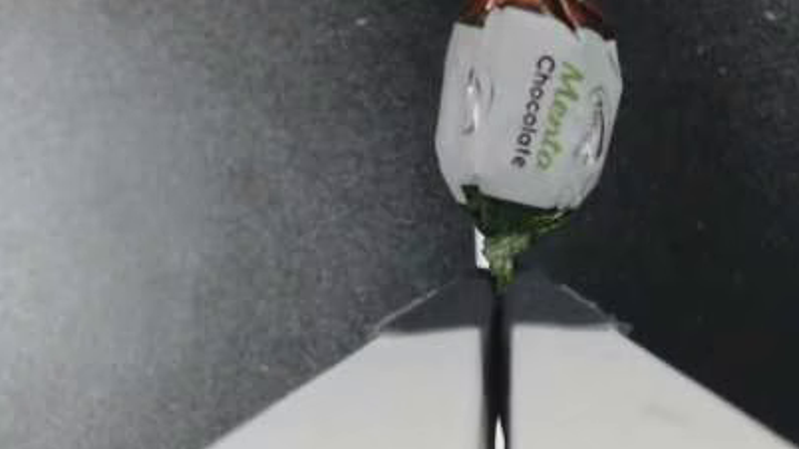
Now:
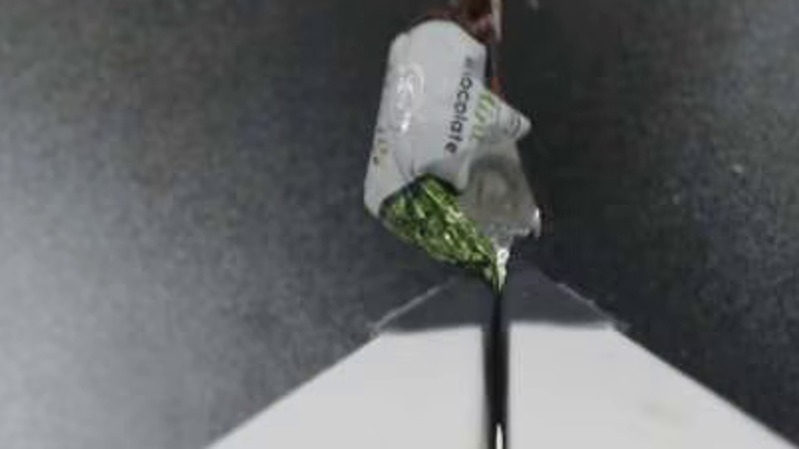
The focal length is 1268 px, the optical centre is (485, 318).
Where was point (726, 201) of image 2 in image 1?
[754, 54]
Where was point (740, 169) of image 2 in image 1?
[772, 16]
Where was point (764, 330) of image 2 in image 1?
[785, 202]
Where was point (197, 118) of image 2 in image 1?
out of view
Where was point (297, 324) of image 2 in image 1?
[285, 182]
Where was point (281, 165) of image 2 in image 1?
[266, 0]
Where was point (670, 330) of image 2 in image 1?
[685, 199]
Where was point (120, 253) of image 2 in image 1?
[93, 96]
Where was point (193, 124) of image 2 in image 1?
out of view
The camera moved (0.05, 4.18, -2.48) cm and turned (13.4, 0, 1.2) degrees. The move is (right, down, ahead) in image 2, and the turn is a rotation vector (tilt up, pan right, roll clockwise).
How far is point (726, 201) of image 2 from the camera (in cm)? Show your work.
Same point in image 1: (754, 54)
Lens distortion: small
Corrected for the turn = (754, 54) rotated by (-13.4, 0, -1.2) degrees = (746, 349)
Parallax in y = 349 - 201 = 148 px
Pixels from centre = 349 - 318 = 31 px
Depth = (focal length * move down - pixels from centre * move ahead) / parallax = (1268 * 4.18 - 31 * (-2.48)) / 148 = (5300.24 - (-76.88)) / 148 = 5377.12 / 148 = 36.3 cm
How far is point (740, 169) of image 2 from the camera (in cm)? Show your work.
Same point in image 1: (772, 16)
Lens distortion: small
Corrected for the turn = (772, 16) rotated by (-13.4, 0, -1.2) degrees = (761, 312)
Parallax in y = 312 - 169 = 143 px
Pixels from centre = 312 - 318 = -6 px
Depth = (focal length * move down - pixels from centre * move ahead) / parallax = (1268 * 4.18 - (-6) * (-2.48)) / 143 = (5300.24 - 14.88) / 143 = 5285.36 / 143 = 37.0 cm
